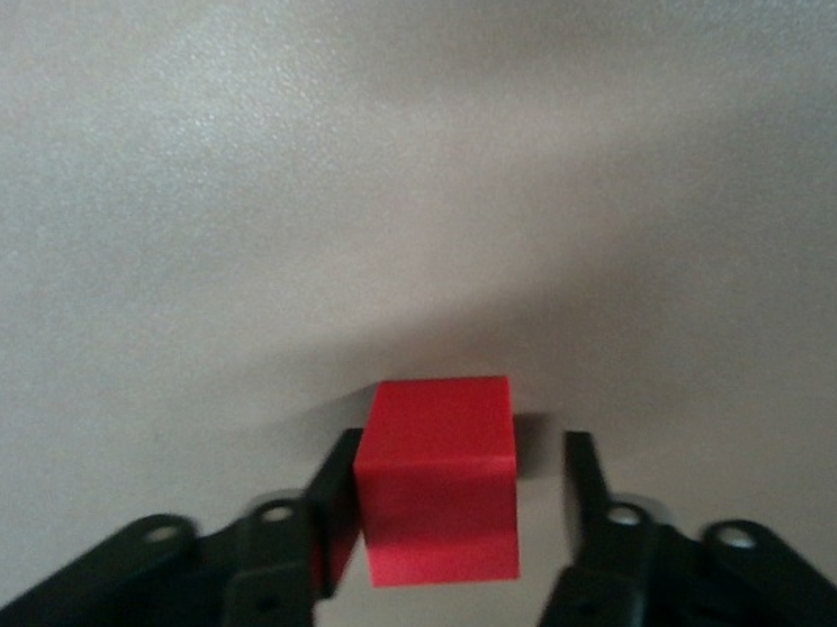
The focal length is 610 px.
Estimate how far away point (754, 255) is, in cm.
14.7
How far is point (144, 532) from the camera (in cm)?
10.7
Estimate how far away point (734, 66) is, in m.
0.13
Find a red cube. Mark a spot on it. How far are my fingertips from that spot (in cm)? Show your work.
Where the fingertips would meet: pixel (465, 487), depth ≈ 16.4 cm
Red cube: pixel (438, 480), depth ≈ 12.7 cm
Forward = object depth - fingertip depth = 12.7 - 16.4 = -3.7 cm
Right of the fingertips ≈ -0.3 cm
Down from the fingertips ≈ -1.5 cm
Total distance = √(forward² + right² + down²) = √((-3.7)² + (-0.3)² + (-1.5)²) = 4.0 cm
